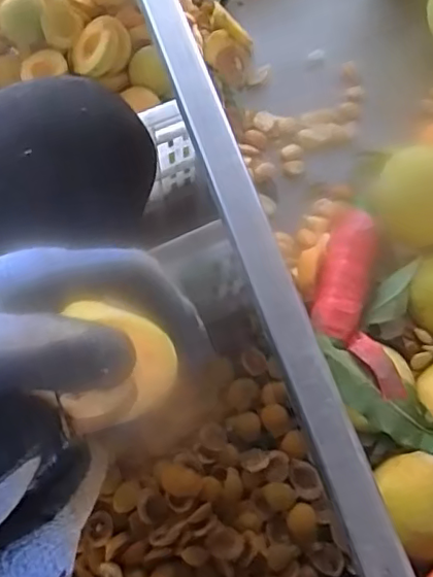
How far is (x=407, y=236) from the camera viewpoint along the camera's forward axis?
37.6cm

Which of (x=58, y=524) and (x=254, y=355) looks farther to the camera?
(x=254, y=355)

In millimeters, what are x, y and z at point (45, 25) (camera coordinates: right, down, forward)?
(-212, -325, 729)

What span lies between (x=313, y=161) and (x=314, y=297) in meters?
0.104

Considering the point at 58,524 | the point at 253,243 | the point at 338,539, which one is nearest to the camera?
the point at 58,524

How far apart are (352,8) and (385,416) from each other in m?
0.305

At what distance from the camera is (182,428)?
0.713m

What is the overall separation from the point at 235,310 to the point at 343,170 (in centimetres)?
40.1

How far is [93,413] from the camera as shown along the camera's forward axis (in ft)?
0.803

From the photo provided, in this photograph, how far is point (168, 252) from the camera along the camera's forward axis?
0.550 metres

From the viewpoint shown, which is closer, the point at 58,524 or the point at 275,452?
the point at 58,524

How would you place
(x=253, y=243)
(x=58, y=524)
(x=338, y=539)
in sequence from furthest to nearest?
(x=338, y=539), (x=253, y=243), (x=58, y=524)

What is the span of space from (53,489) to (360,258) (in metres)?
0.212

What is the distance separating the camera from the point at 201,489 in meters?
0.700

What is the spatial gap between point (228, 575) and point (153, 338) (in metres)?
0.539

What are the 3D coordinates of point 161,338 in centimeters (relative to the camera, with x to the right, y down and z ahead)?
(-2.2, 1.9, 23.9)

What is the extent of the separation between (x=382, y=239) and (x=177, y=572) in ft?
1.619

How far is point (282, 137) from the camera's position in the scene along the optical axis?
0.408 meters

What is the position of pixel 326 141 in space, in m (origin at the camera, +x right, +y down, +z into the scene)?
(0.072, -0.098, 0.409)

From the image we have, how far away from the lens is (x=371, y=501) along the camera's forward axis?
0.967ft

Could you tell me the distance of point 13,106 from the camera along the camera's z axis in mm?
381

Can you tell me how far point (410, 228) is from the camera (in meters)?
0.374

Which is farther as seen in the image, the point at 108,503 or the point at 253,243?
the point at 108,503
